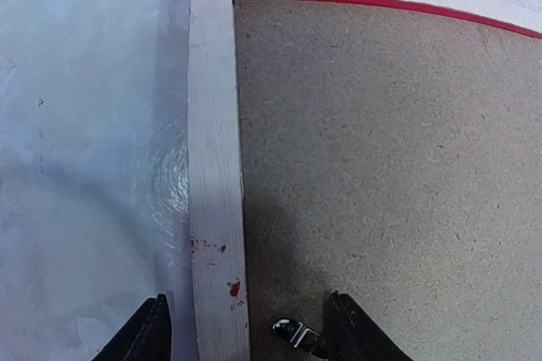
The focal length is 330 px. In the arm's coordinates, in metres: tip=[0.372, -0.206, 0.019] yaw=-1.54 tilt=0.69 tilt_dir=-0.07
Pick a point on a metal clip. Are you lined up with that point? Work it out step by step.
Metal clip: pixel (296, 333)
Spot straight below the gripper: (246, 312)
Error right in the picture ≈ 0.017 m
Error up in the picture ≈ -0.010 m
Picture right, in the arm's axes = (cos(yaw), sin(yaw)) = (cos(-1.54), sin(-1.54)) = (0.031, -1.000)
Picture up, in the arm's axes = (-sin(yaw), cos(yaw)) = (1.000, 0.031)
Move = error right × picture right + error up × picture up = 0.017 × (0.031, -1.000) + (-0.010) × (1.000, 0.031) = (-0.009, -0.017) m
Goal = tip + move = (0.372, -0.206) + (-0.009, -0.017) = (0.363, -0.223) m
Length of the move = √((-0.009)² + (-0.017)²) = 0.019 m
Lined up (within 0.02 m)? 0.019 < 0.02, so yes
